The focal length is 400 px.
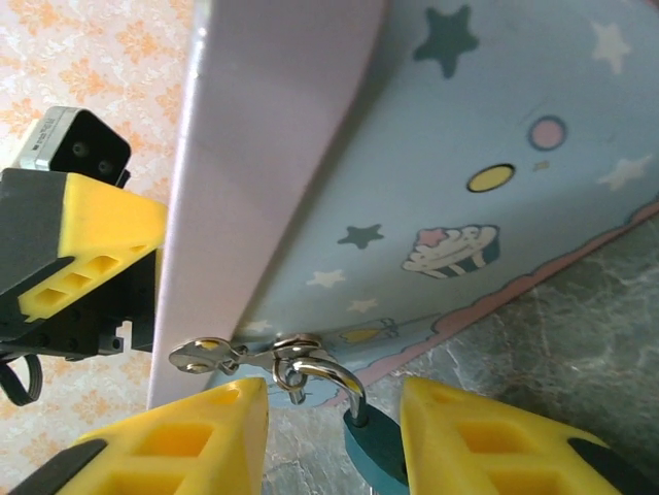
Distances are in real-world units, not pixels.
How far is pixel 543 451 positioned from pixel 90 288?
0.158 metres

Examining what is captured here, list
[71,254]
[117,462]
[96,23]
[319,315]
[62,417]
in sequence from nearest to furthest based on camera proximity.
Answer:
[117,462] < [319,315] < [71,254] < [96,23] < [62,417]

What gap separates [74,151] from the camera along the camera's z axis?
0.704 ft

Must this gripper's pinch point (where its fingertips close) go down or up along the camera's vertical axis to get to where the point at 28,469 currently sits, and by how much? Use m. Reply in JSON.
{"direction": "down", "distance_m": 0.314}

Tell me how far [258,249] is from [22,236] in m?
0.126

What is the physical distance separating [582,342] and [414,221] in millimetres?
43

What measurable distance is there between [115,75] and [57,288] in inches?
21.58

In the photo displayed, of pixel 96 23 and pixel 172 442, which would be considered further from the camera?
pixel 96 23

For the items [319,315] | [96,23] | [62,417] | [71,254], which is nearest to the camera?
[319,315]

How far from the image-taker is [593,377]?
73 mm

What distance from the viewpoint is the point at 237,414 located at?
7.3 cm

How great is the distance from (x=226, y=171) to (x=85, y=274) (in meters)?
0.130

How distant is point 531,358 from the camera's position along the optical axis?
85 millimetres

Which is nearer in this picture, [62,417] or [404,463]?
[404,463]

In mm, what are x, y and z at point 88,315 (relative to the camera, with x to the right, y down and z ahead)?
(-127, 36, 206)

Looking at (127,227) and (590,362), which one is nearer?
(590,362)

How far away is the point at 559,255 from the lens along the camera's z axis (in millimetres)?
76

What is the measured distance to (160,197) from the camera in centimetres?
62.6

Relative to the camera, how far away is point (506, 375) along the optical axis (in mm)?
91

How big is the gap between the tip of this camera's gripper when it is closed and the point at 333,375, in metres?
0.004

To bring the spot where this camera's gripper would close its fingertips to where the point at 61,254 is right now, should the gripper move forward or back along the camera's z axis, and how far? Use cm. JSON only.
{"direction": "forward", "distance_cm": 4.4}

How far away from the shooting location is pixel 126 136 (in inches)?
23.48

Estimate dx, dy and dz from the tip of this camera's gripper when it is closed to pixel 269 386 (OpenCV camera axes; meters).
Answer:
(-0.021, 0.010, 0.034)

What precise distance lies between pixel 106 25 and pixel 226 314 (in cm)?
65.7

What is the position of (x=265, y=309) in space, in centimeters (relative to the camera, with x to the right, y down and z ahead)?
(-1.4, 1.3, 8.0)

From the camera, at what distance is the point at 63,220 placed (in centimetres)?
14.2

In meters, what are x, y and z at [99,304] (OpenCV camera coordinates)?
(-0.127, 0.033, 0.216)
